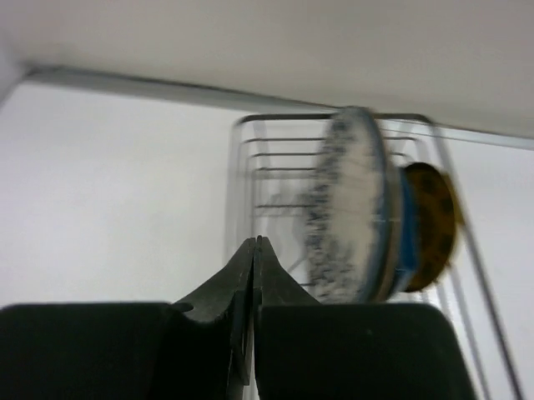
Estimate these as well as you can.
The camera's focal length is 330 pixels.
Along where the gripper points, the separation between its tips and the yellow plate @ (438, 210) is 11 cm.
The lateral offset of the yellow plate from the gripper fingertips is 17 cm right.
